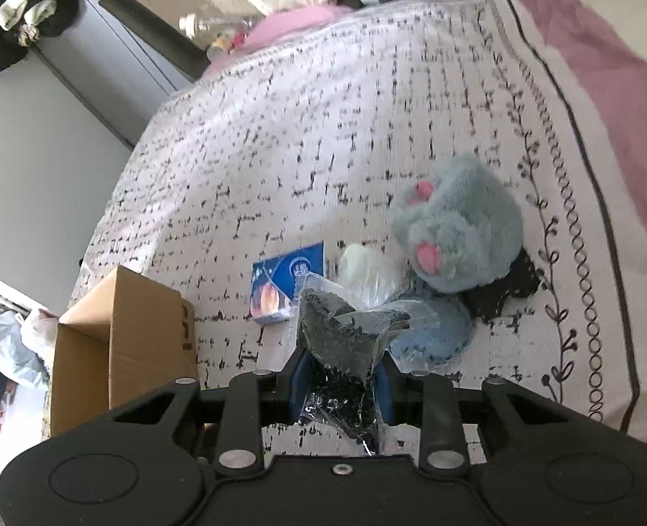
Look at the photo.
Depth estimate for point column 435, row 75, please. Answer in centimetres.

34

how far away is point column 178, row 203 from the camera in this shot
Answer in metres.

0.45

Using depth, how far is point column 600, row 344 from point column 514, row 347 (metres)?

0.06

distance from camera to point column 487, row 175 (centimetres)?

19

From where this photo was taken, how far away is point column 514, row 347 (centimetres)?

20

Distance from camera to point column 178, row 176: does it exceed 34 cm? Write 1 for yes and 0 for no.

1

